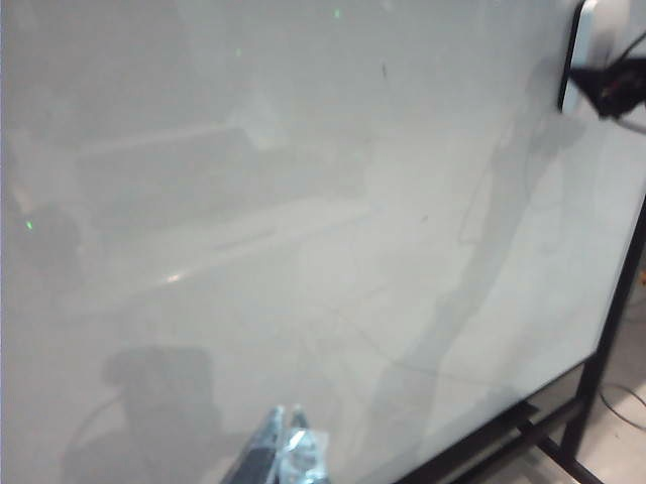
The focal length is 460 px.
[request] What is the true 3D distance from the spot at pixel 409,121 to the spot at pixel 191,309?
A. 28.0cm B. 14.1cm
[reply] A. 28.0cm
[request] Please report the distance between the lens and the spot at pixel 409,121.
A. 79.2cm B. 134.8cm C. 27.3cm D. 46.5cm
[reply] D. 46.5cm
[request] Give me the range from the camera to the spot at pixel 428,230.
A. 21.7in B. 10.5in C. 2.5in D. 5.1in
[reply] A. 21.7in
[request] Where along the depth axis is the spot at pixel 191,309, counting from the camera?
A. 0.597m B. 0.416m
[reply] B. 0.416m
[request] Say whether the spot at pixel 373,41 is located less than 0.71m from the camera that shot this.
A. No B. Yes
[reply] B. Yes
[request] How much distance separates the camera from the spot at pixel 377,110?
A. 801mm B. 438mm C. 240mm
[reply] B. 438mm
